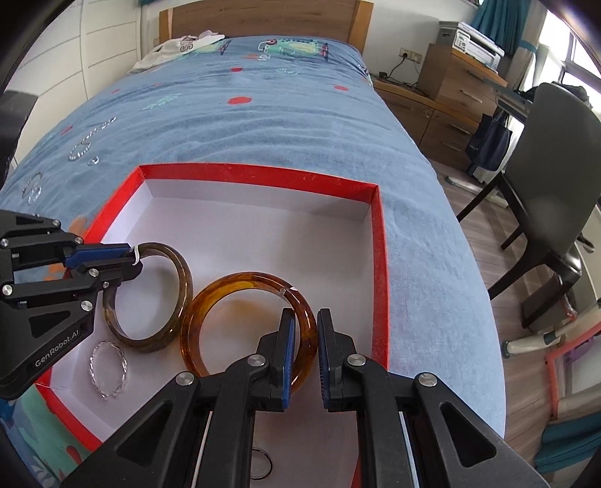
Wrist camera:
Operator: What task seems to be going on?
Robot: Robot grippers seem to be handling ring-shaped items in an open container.
Operator: Point (334, 429) closer than 6 cm to the lens? Yes or no?
Robot: no
Operator: Let me check the distance from the box at (263, 175) to point (482, 197). Round it.
Robot: Close to 96 cm.
Operator: Point (311, 314) and point (405, 281): which of them is farther from the lens?
Robot: I think point (405, 281).
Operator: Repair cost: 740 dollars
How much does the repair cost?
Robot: The repair costs 740 dollars.
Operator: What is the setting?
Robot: It is a bedroom, with the work being done on top of a bed.
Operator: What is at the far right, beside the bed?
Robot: A dark grey chair
Operator: Camera-to-point (482, 197) range? Round it.
Robot: The depth is 72 cm.
